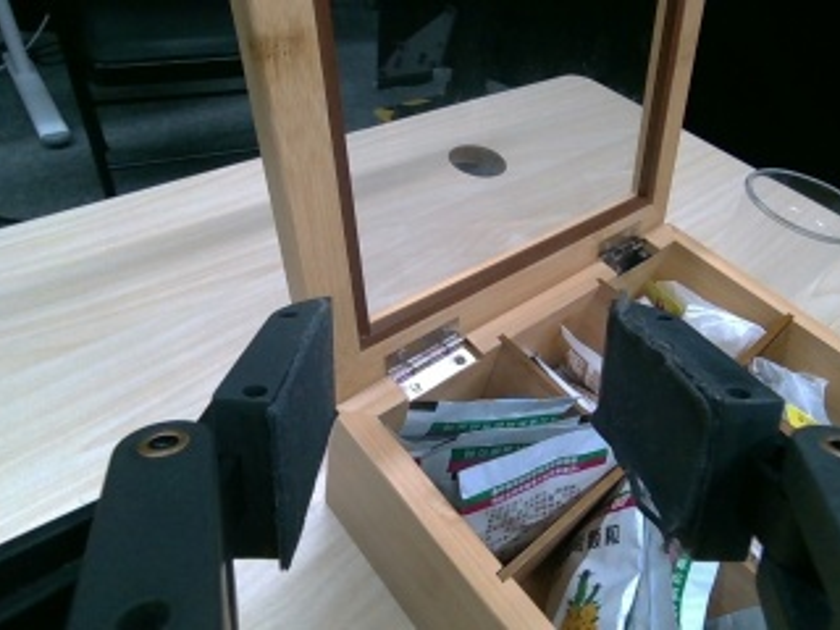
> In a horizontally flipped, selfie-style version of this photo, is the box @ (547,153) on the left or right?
left
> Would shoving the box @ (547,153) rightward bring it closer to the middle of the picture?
no
